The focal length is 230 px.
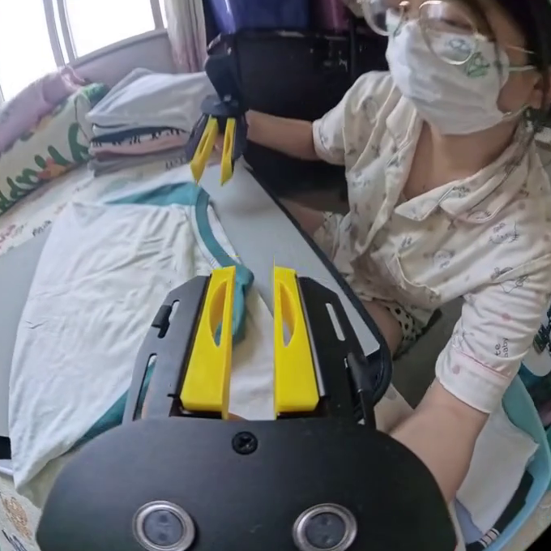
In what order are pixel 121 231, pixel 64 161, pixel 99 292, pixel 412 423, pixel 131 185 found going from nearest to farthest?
pixel 412 423, pixel 99 292, pixel 121 231, pixel 131 185, pixel 64 161

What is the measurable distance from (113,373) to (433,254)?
2.257 feet

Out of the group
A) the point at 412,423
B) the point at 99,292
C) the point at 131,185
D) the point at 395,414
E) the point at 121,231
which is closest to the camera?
the point at 412,423

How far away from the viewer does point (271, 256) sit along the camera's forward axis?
1.427 ft

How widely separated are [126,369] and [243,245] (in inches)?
12.26

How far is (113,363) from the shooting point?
0.297 meters

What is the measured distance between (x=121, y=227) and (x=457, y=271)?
2.717ft

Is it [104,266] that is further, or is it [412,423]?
[104,266]

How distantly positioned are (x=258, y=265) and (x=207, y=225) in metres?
0.172

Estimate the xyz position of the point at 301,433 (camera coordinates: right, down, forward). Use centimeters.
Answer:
(0.7, 4.1, 5.1)

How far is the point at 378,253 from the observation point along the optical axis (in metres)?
0.642

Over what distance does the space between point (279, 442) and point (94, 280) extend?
1.733 feet

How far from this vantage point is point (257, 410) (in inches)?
10.52

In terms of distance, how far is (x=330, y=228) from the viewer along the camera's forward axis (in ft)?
3.721

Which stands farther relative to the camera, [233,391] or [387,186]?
[387,186]

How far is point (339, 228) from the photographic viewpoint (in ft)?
3.531

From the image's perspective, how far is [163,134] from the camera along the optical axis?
0.840 meters

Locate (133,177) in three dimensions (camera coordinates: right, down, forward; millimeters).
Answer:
(-610, -425, 805)

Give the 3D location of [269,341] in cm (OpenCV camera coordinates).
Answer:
(-0.8, 9.7, 32.7)

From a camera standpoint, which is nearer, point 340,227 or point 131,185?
point 131,185

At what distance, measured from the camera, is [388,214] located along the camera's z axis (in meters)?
0.556

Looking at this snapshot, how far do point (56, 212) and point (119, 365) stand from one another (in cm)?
90.9

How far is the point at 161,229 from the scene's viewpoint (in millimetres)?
493
